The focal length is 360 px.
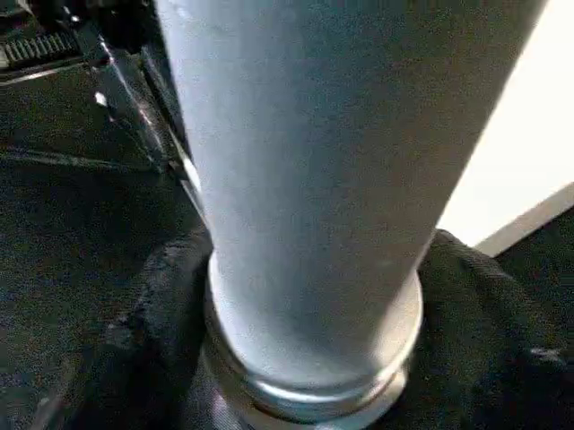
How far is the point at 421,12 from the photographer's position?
1.25 inches

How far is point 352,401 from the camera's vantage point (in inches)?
2.94

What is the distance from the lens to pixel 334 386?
7.4 cm

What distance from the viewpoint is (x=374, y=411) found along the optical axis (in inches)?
2.97

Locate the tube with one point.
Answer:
(314, 179)

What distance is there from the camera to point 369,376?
7.4 cm
